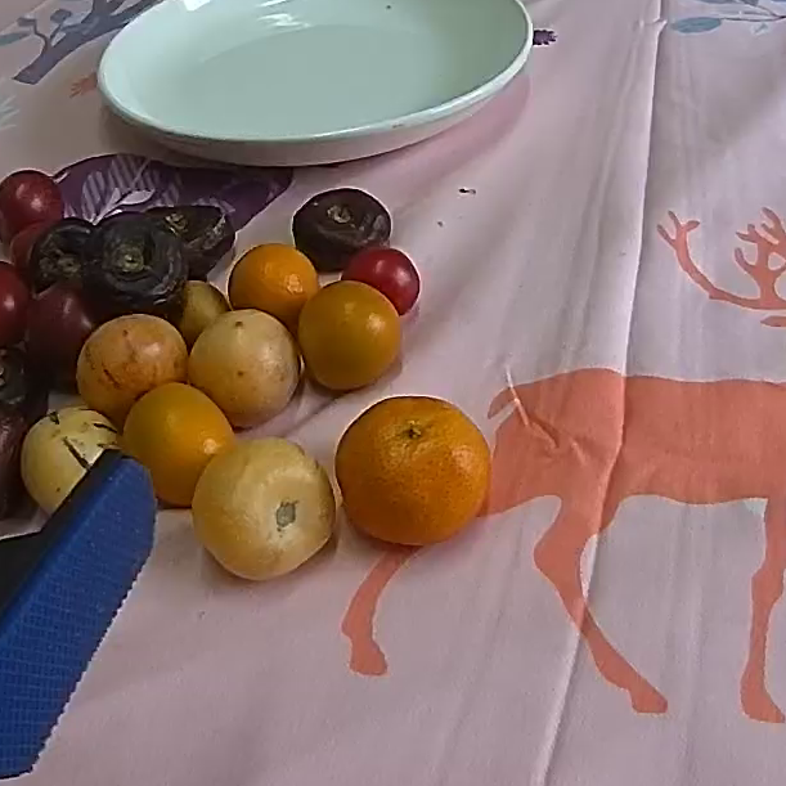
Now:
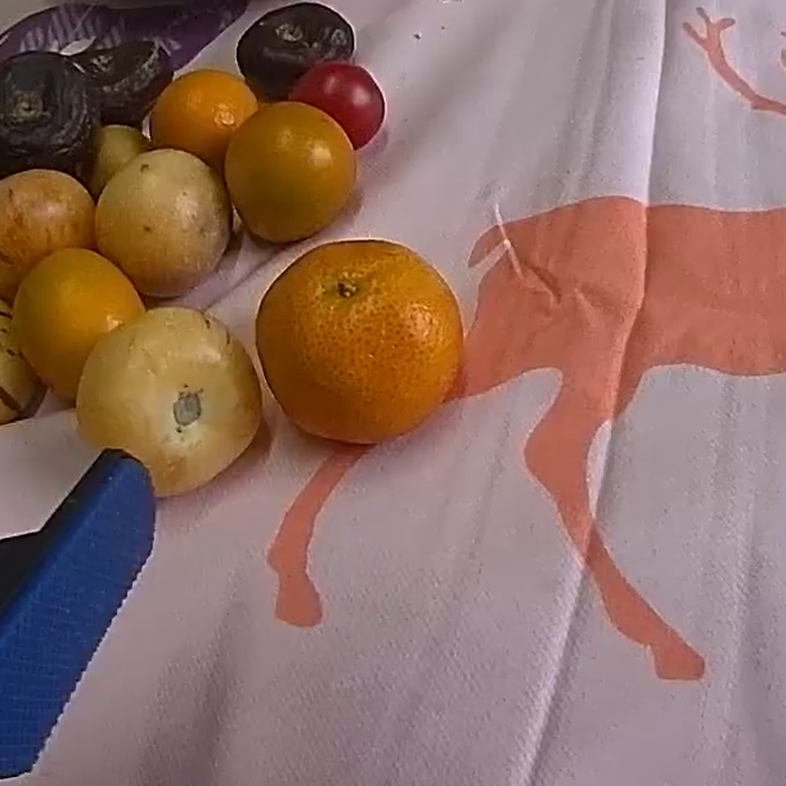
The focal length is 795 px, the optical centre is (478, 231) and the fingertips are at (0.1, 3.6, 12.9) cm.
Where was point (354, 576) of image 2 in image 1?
[409, 640]
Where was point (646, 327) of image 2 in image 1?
[623, 467]
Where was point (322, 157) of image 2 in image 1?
[377, 327]
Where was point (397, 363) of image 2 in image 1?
[449, 487]
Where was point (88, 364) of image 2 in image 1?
[203, 476]
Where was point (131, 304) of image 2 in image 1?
[225, 430]
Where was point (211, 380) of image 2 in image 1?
[305, 494]
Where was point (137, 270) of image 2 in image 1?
[228, 404]
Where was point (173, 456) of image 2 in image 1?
[273, 549]
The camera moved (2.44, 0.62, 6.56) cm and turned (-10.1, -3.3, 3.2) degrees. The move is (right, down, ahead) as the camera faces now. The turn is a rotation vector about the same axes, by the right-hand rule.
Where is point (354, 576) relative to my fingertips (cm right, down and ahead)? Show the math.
Same point in image 1: (409, 640)
Lens distortion: large, but it mostly cancels out here
Without the rotation = (409, 640) rotated by (10.1, 3.3, -3.2) degrees = (476, 477)
Disparity in x = 476 − 354 = 122 px
Pixels from centre = 476 − 478 = -2 px
Depth = (focal length × move right − pixels from centre × move ahead) / disparity = (795 × 2.44 − (-2) × 6.56) / 122 = (1939.8 − (-13.12)) / 122 = 1952.92 / 122 = 16.0 cm
Right of the camera ≈ -2.7 cm
Down from the camera ≈ 7.5 cm
From the fingertips = (right, down, depth) − fingertips = (-2.7, 7.5, 16.0) − (0.1, 3.6, 12.9) = (-2.8, 3.9, 3.1) cm
Between the fingers? no
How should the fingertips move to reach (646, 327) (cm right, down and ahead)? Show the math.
Same point in image 1: (623, 467)
Lens distortion: too large to triangulate
Depth by eye ≈ 19.3 cm
Right of the camera = (x − centre x) × depth / focal length = (646 − 478) × 19.3 / 795 = 4.1 cm
Down from the camera = (y − centre y) × depth / focal length = (327 − 231) × 19.3 / 795 = 2.3 cm
From the fingertips = (right, down, depth) − fingertips = (4.1, 2.3, 19.3) − (0.1, 3.6, 12.9) = (4.0, -1.3, 6.4) cm
Between the fingers? no
